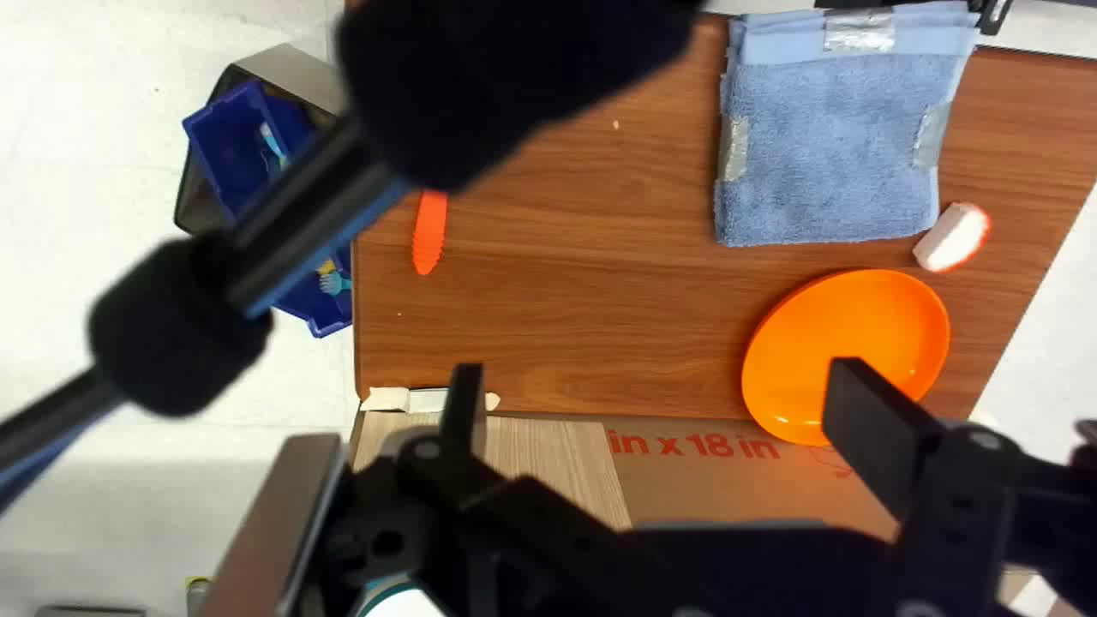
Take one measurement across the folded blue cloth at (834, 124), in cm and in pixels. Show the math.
Actual size ≈ 17.4 cm
Endpoints: (721, 129), (948, 120)
Size in the image = √((948 − 721)² + (129 − 120)²) = 227 px
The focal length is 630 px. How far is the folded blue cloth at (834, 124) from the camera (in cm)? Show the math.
Distance from the camera = focal length × actual size ÷ size in the image = 630 × 17.4 ÷ 227 = 48.3 cm
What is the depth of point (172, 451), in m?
1.057
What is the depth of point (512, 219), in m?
0.495
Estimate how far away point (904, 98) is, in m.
0.462
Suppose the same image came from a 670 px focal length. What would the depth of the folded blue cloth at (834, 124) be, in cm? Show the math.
Distance from the camera = focal length × actual size ÷ size in the image = 670 × 17.4 ÷ 227 = 51.4 cm
